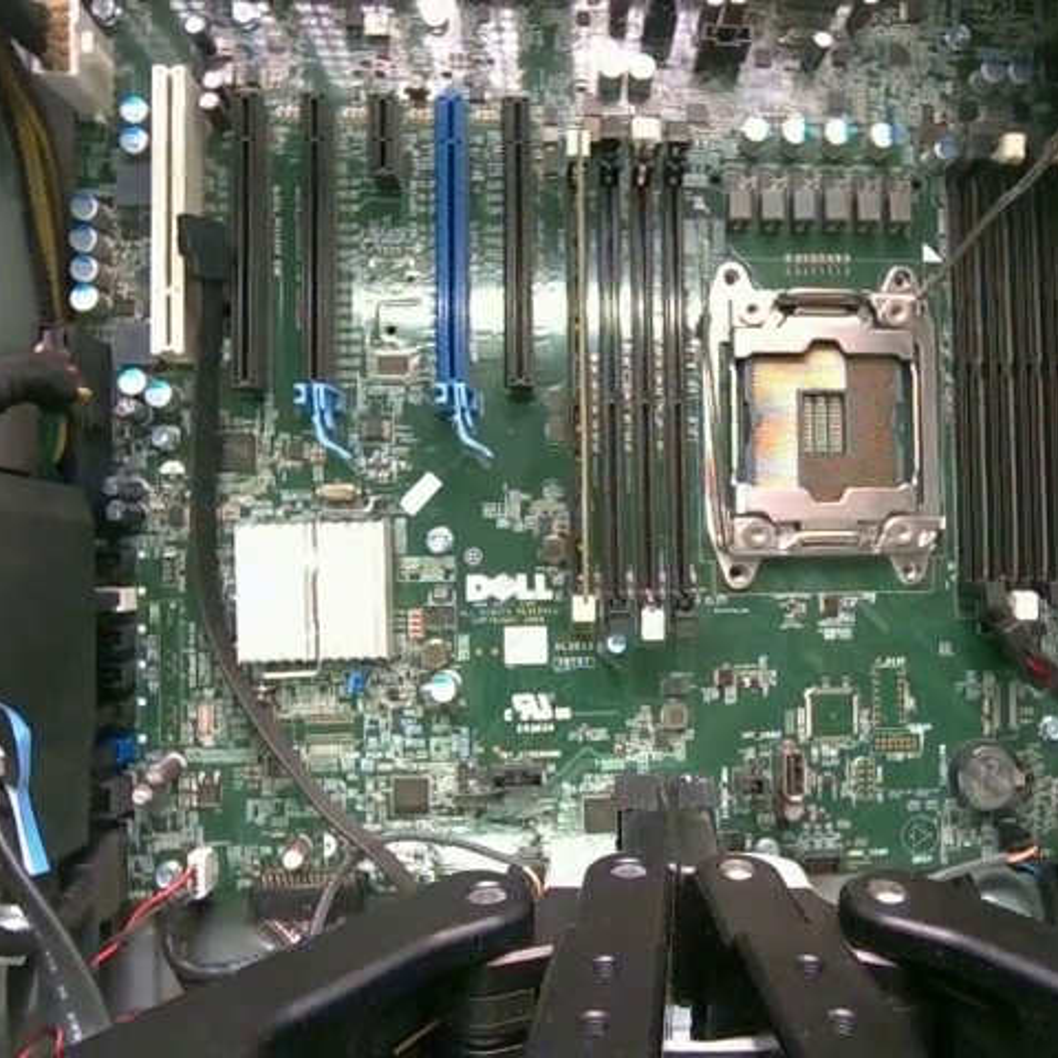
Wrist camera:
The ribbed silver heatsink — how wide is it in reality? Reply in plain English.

roughly 0.044 m

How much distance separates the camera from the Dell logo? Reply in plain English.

Depth: 0.270 m.

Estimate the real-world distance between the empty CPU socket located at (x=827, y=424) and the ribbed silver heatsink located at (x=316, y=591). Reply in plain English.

About 0.166 m apart.

